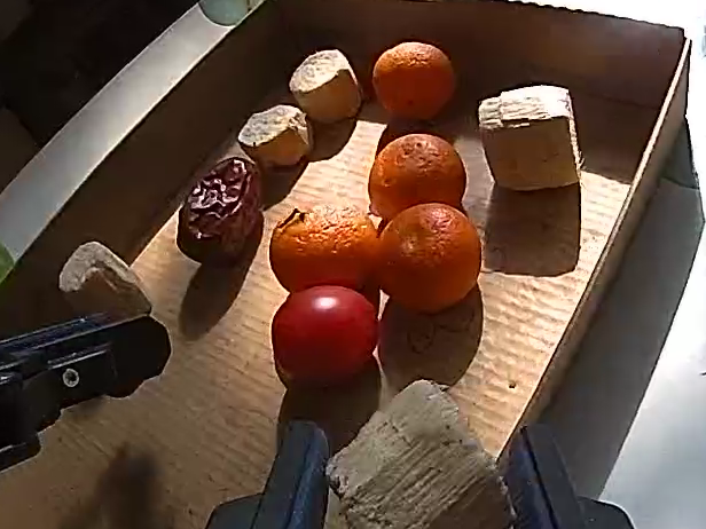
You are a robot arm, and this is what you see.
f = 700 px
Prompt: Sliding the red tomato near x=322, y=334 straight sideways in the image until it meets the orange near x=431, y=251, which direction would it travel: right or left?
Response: right

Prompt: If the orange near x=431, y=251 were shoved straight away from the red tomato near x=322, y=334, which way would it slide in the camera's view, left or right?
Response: right

